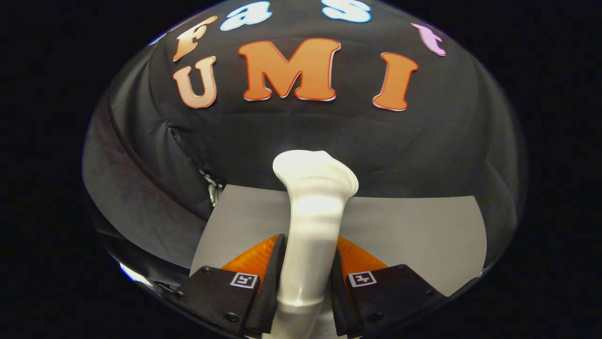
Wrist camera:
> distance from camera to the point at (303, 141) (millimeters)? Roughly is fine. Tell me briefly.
Close to 721 mm.
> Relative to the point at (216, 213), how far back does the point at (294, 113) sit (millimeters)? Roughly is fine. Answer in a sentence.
Depth difference is 429 mm.
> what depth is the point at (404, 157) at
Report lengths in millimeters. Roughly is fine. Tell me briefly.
Roughly 725 mm from the viewpoint.
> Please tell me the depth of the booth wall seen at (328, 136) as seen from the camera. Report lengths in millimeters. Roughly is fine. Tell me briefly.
About 692 mm.
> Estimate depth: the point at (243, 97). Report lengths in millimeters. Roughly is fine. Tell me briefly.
About 546 mm from the camera.
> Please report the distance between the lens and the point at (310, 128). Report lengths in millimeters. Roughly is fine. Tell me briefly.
667 mm.
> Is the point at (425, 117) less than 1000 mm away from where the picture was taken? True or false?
true
